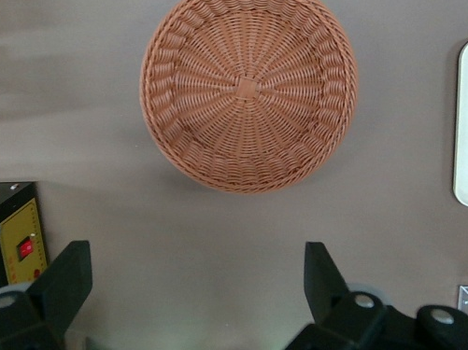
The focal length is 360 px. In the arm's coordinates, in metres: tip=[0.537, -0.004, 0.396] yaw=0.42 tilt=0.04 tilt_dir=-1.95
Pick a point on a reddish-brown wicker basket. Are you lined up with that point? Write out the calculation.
Reddish-brown wicker basket: pixel (248, 81)
Going straight down, the gripper lands at: (225, 116)
Offset right in the picture ≈ 0.035 m
Offset up in the picture ≈ 0.051 m
Picture right, in the arm's axes = (cos(yaw), sin(yaw)) = (cos(0.42), sin(0.42)) = (0.913, 0.408)
Picture up, in the arm's axes = (-sin(yaw), cos(yaw)) = (-0.408, 0.913)
Move = offset right × picture right + offset up × picture up = 0.035 × (0.913, 0.408) + 0.051 × (-0.408, 0.913) = (0.011, 0.061) m
New position = tip + move = (0.537, -0.004) + (0.011, 0.061) = (0.548, 0.057) m
Distance to move = √(0.011² + 0.061²) = 0.062 m
Lined up (within 0.02 m)? 0.062 ≥ 0.02, so no
